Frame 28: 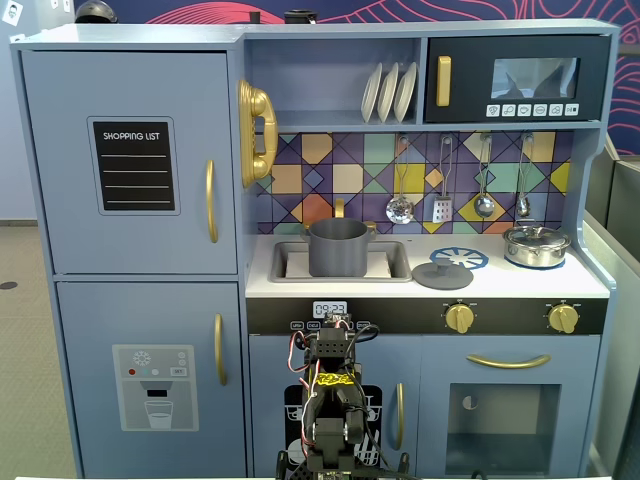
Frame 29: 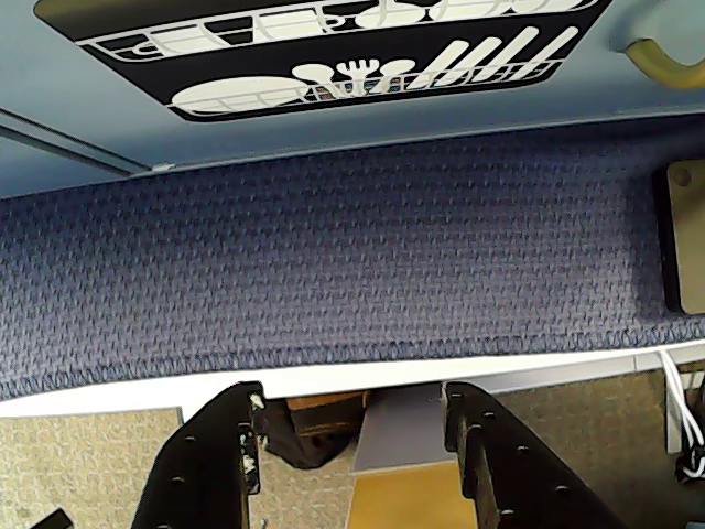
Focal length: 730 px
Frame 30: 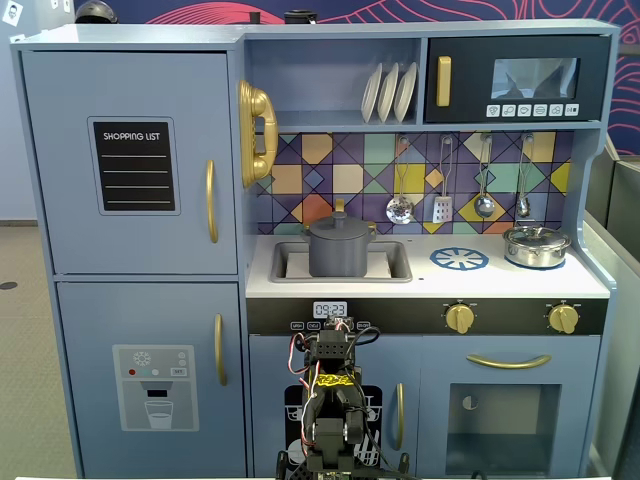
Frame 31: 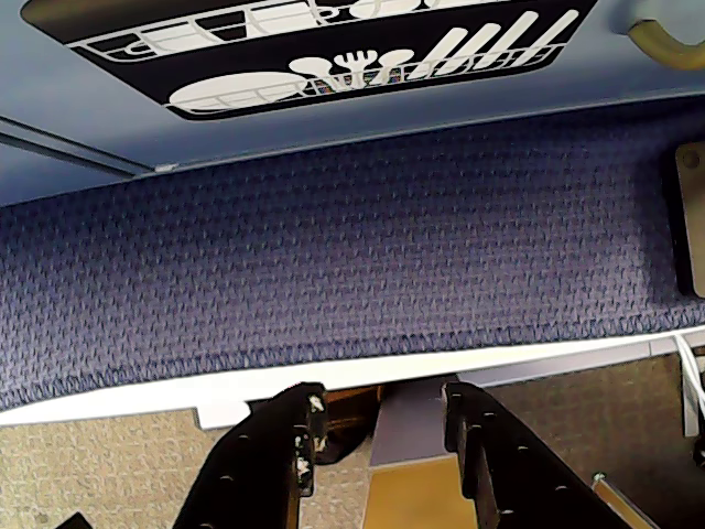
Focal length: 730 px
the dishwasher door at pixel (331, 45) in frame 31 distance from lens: 17.9 centimetres.
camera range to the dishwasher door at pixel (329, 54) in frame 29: 17.9 centimetres.
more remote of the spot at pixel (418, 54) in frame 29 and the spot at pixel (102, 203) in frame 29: The spot at pixel (102, 203) in frame 29.
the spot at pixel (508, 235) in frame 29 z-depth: 27.0 centimetres.
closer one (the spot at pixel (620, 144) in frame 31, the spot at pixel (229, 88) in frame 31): The spot at pixel (229, 88) in frame 31.
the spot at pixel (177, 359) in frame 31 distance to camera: 27.9 centimetres.
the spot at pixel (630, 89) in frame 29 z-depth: 23.1 centimetres.
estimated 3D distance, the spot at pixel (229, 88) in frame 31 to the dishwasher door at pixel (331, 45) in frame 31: 3.6 centimetres.
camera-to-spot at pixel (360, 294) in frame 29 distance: 27.4 centimetres.
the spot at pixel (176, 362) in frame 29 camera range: 28.0 centimetres.
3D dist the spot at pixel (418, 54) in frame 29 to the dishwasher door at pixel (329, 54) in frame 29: 2.3 centimetres.
